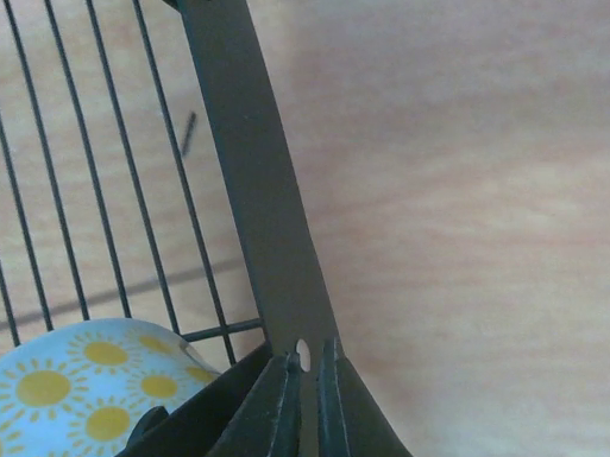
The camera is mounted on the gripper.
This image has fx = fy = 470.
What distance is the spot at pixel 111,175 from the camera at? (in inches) Around 7.5 in.
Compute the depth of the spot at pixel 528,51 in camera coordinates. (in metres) That's 0.141 m.
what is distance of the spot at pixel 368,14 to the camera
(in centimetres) I'd say 15.4 cm.
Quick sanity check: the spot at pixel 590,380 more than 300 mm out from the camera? No
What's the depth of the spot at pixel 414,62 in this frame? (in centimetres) 15.1 cm from the camera.
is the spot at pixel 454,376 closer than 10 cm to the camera No
